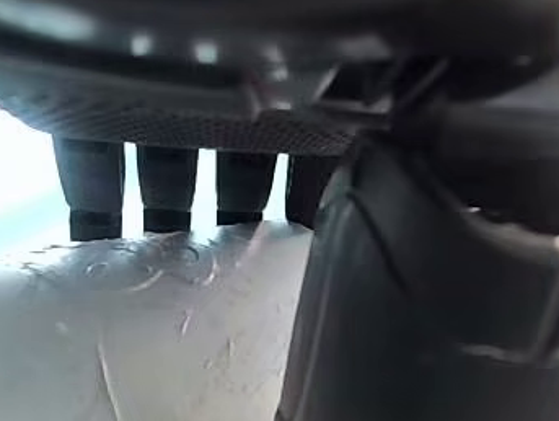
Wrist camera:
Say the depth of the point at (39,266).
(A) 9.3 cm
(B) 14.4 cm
(A) 9.3 cm
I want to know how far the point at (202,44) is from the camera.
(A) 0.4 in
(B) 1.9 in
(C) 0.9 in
(B) 1.9 in
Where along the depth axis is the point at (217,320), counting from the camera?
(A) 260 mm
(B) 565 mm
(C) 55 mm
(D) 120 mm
(D) 120 mm
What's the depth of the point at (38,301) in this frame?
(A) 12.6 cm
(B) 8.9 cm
(B) 8.9 cm
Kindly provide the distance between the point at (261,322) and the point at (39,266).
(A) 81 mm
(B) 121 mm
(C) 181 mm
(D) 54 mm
(D) 54 mm
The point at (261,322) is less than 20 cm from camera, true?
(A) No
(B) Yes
(B) Yes
